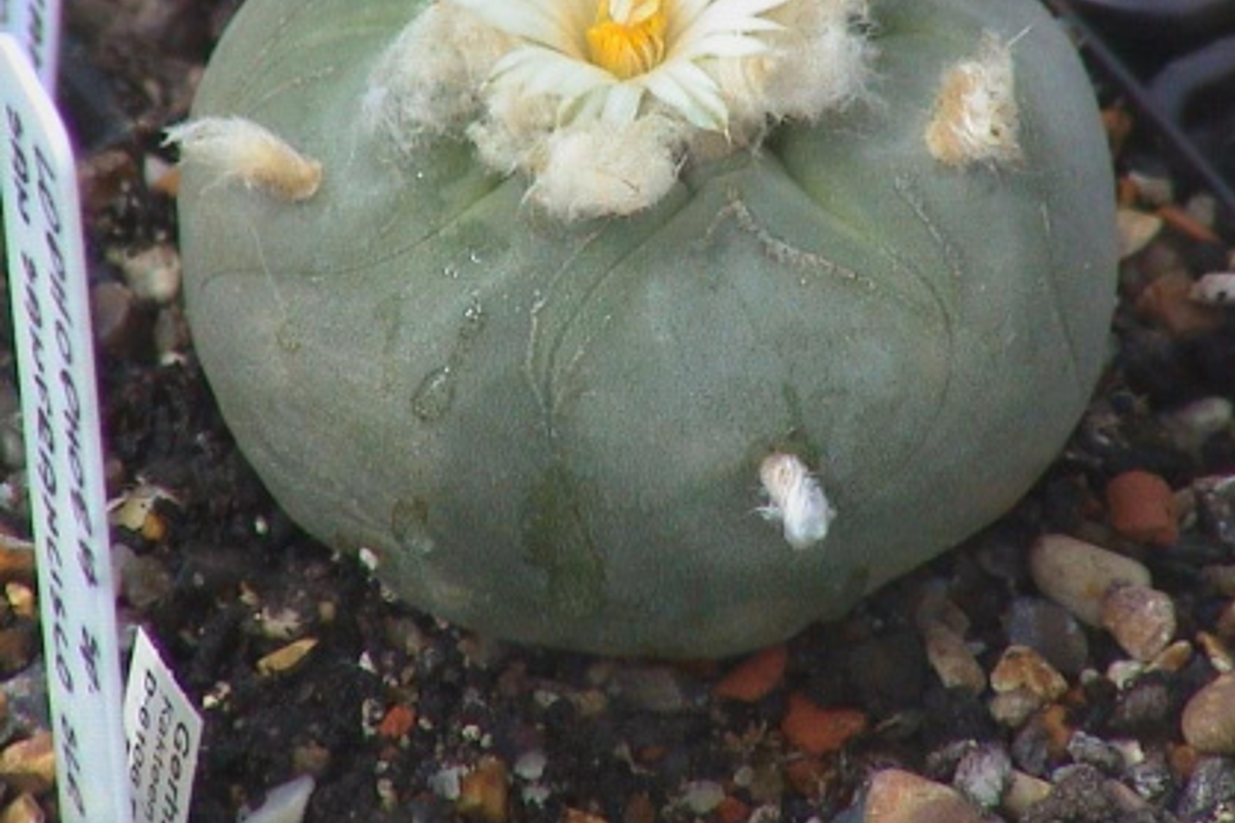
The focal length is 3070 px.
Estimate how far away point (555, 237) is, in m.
0.25
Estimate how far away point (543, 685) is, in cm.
28.4
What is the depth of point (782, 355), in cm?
24.5
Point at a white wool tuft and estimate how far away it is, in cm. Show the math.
Pixel: (246, 157)
Edge pixels: (172, 128), (319, 184)
Size in pixels = √((319 − 172)² + (184 − 128)²) = 157 px
Physical size ≈ 1.3 cm
Depth = focal length × physical size ÷ size in pixels = 3070 × 1.3 ÷ 157 = 25.4 cm
